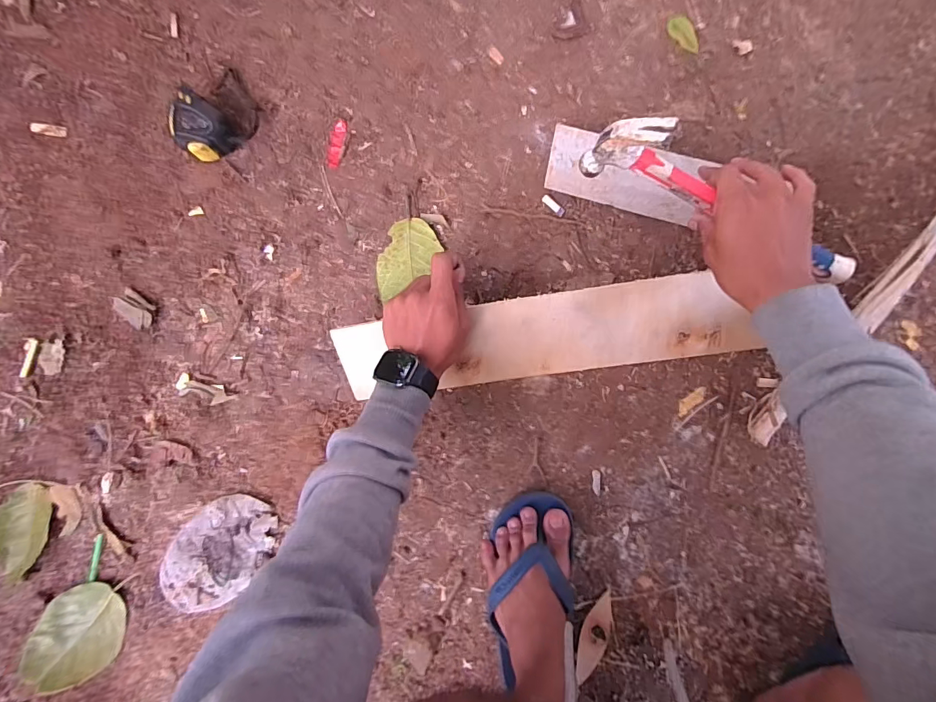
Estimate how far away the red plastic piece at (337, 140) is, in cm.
56.8
